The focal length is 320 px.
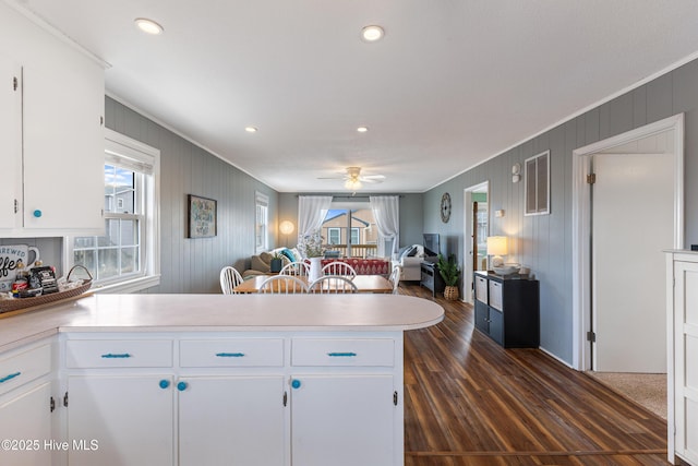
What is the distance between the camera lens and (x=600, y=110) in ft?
8.78

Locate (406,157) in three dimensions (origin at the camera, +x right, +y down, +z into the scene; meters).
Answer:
(0.83, -1.10, 4.67)

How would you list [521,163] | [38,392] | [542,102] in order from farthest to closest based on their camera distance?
[521,163], [542,102], [38,392]

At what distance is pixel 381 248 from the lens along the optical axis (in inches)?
352

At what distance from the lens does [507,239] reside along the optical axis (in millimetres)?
4176

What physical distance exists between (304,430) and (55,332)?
1.17 meters

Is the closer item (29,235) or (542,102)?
(29,235)

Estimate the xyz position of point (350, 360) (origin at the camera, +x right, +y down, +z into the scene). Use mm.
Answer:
(7, 571, 1436)

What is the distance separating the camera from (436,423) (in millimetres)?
2162

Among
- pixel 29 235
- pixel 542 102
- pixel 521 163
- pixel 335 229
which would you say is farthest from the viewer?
pixel 335 229

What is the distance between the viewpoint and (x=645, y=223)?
2881mm

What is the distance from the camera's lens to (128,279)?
278 cm

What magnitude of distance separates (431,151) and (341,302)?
10.1ft

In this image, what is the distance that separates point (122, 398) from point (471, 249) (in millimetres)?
5478

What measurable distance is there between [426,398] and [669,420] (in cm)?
141

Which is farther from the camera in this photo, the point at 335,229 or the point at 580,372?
the point at 335,229

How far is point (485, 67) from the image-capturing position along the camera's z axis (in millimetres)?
2076

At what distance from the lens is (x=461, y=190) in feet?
19.2

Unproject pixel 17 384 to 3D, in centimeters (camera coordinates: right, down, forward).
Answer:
(-130, 59, 126)

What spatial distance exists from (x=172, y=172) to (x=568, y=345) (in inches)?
171

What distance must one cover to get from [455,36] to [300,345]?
70.6 inches

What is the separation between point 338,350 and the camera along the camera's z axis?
143 cm

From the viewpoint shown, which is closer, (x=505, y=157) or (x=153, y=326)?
(x=153, y=326)
